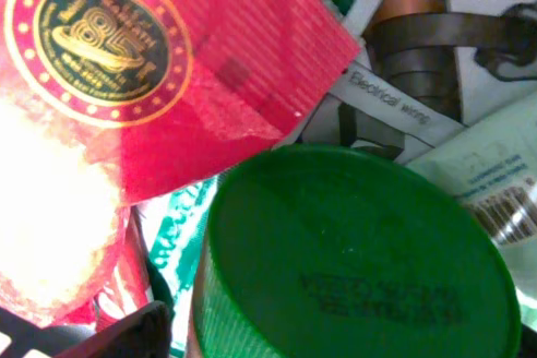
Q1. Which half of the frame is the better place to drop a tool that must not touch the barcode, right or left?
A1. left

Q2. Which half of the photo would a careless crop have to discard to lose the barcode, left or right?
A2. right

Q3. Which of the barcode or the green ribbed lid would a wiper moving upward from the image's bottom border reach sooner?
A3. the green ribbed lid

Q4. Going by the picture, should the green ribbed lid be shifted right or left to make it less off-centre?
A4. left

